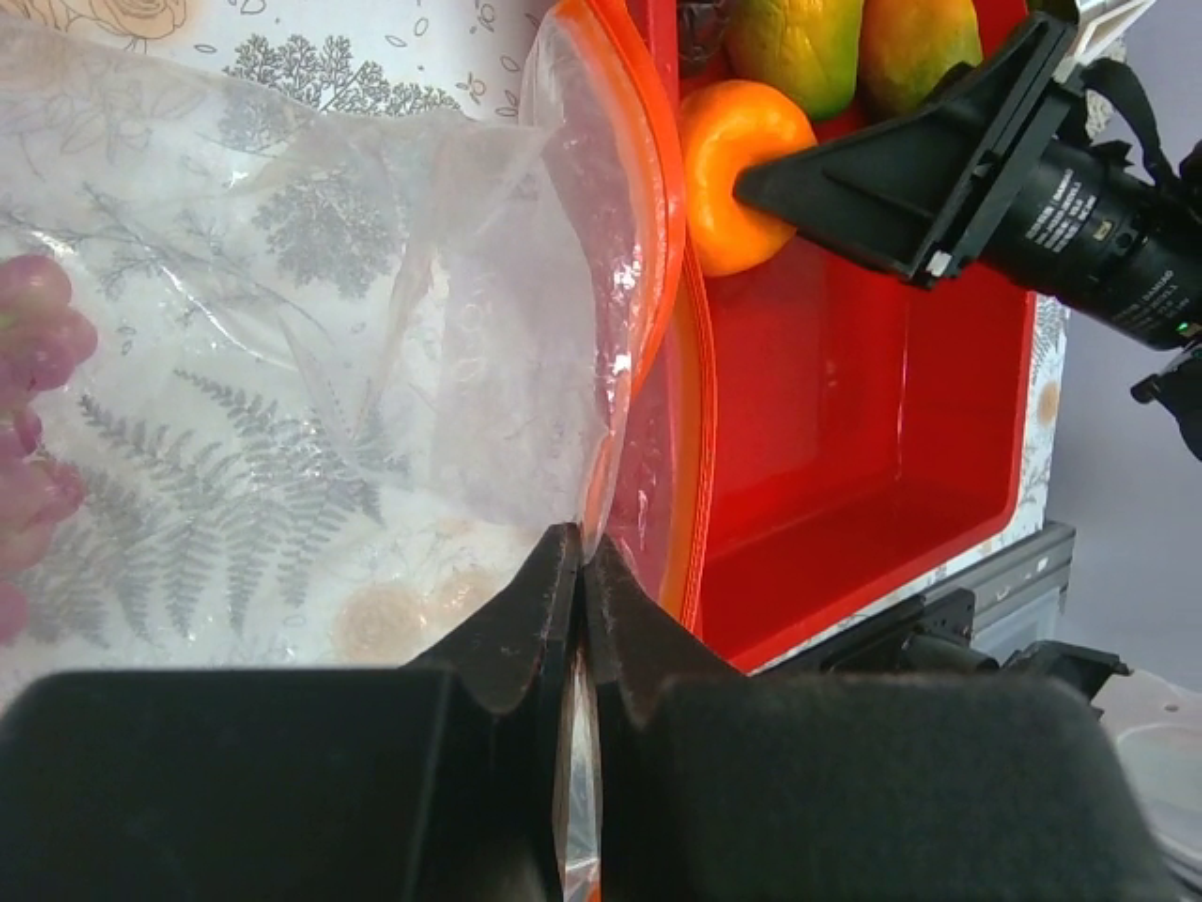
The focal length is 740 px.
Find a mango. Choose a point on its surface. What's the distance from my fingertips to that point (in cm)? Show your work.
Where the fingertips would meet: pixel (579, 547), depth ≈ 14.9 cm
Mango: pixel (791, 46), depth ≈ 31.6 cm
Ahead = object depth − fingertip depth = 31.6 − 14.9 = 16.7 cm
Right of the fingertips ≈ 9.0 cm
Down from the fingertips ≈ -19.6 cm
Straight-line distance = √(ahead² + right² + down²) = √(16.7² + 9.0² + (-19.6)²) = 27.3 cm
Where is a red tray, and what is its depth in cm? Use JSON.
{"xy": [874, 393], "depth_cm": 47.9}
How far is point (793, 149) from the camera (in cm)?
31.4
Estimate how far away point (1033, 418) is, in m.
0.642
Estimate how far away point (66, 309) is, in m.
0.228
